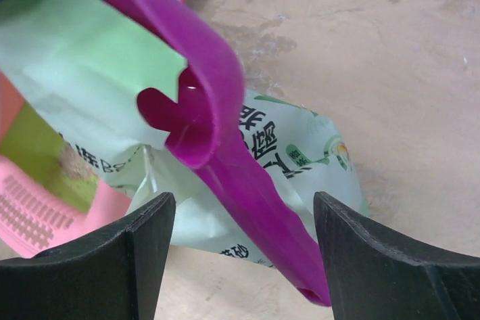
Prompt: So is the magenta plastic scoop left of the fingers, or right of them?
Options: right | left
Response: left

Prompt: how much further forward from the gripper tips to the magenta plastic scoop
Options: 3.9 cm | 1.9 cm
Response: 1.9 cm

